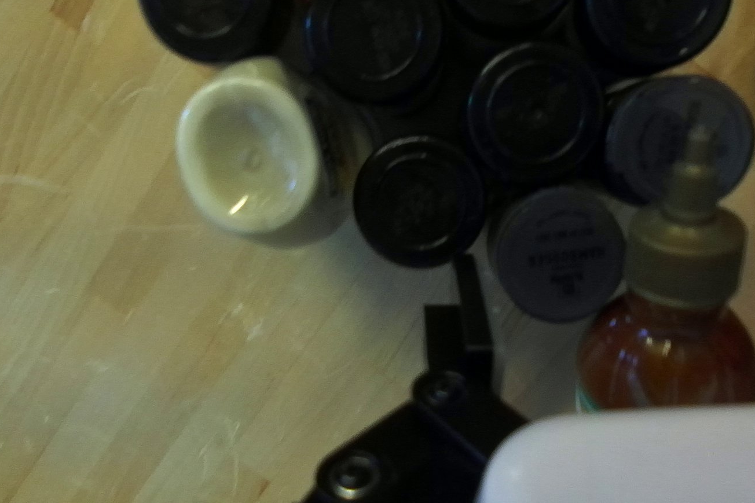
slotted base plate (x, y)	not in this picture
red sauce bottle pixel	(668,355)
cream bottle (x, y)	(252,157)
